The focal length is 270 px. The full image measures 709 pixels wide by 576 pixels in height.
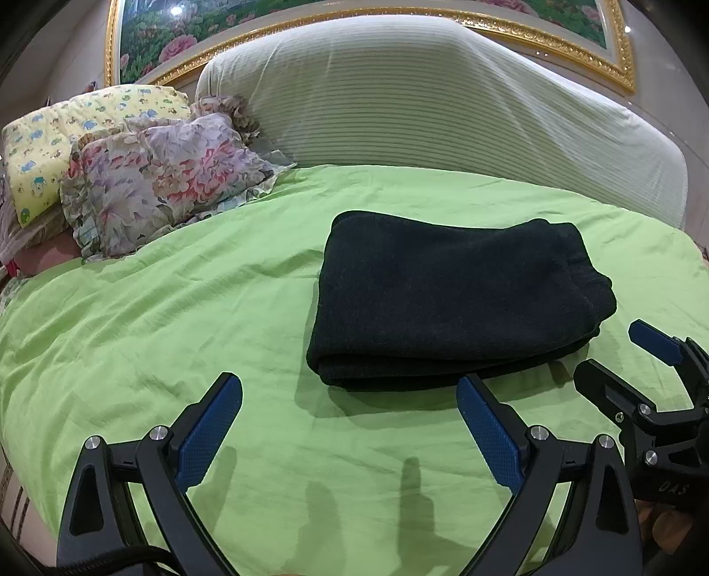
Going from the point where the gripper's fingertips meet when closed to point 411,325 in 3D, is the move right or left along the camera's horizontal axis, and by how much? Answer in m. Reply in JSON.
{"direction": "right", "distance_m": 0.037}

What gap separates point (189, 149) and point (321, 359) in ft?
1.828

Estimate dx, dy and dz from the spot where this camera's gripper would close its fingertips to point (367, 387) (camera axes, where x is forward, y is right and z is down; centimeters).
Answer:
(5.2, 1.3, 2.7)

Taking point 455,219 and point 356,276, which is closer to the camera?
point 356,276

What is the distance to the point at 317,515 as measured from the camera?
0.382ft

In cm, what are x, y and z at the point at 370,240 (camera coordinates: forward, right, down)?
(21.3, 1.7, -4.5)

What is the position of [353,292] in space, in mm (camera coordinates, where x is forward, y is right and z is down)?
(174, 3, -4)

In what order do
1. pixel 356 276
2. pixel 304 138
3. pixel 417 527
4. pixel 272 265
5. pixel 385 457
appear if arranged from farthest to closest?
pixel 304 138 > pixel 272 265 > pixel 356 276 > pixel 385 457 > pixel 417 527

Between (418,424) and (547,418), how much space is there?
0.097m

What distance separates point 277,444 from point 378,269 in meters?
0.137

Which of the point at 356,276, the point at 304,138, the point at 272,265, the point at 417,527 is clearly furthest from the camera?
the point at 304,138

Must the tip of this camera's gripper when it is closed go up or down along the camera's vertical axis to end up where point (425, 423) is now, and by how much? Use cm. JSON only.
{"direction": "down", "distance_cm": 4.7}

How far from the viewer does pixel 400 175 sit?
484 millimetres

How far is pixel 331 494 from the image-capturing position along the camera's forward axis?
0.127m

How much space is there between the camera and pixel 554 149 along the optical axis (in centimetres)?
40.2

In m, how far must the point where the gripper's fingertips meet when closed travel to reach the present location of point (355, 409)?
0.058

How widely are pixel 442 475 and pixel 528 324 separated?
0.112m

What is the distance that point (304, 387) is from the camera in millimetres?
187

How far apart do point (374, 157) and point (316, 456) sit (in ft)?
1.851

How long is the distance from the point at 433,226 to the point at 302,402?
18.7 cm

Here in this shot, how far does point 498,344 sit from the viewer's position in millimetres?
151

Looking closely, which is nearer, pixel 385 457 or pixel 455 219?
pixel 385 457

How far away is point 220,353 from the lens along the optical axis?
0.689ft

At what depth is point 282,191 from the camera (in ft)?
1.629

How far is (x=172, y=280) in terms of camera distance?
11.46 inches

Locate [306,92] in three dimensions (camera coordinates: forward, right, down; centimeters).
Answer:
(48.2, -9.4, -45.9)

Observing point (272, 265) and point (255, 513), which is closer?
point (255, 513)
